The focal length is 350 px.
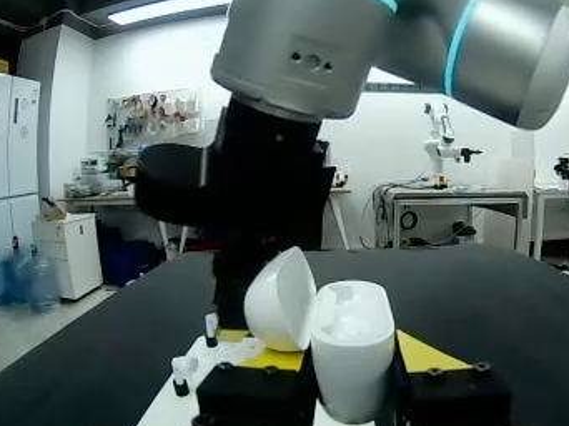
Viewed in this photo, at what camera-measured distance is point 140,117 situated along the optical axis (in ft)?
10.837

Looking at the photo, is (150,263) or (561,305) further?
(150,263)

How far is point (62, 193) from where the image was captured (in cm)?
307.8

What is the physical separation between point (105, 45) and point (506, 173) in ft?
14.509

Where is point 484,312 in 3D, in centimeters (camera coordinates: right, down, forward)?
(22.9, 12.0, 35.1)

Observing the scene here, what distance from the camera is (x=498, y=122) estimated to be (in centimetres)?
276.1

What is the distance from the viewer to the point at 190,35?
3180 millimetres

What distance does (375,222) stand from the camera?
3000 millimetres

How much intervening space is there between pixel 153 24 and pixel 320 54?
12.912 ft

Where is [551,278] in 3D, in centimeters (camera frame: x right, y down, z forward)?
(39.4, 10.5, 41.0)

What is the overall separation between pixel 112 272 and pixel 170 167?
9.738 ft

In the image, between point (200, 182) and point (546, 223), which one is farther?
point (546, 223)

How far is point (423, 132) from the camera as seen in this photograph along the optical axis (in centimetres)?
287.6

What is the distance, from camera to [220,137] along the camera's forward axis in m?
0.203

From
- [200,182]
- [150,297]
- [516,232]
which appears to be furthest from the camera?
[516,232]

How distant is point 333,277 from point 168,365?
0.308m

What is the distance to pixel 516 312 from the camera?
33.5 cm

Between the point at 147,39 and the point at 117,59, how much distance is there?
41.8 cm

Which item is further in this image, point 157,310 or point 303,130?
point 157,310

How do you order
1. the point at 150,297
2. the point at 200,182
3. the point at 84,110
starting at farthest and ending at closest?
the point at 84,110 > the point at 150,297 > the point at 200,182

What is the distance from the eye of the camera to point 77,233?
7.884 feet

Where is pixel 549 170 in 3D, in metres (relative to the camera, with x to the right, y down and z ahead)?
(2.574, -0.415, 2.711)

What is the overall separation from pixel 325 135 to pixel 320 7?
9.674 feet
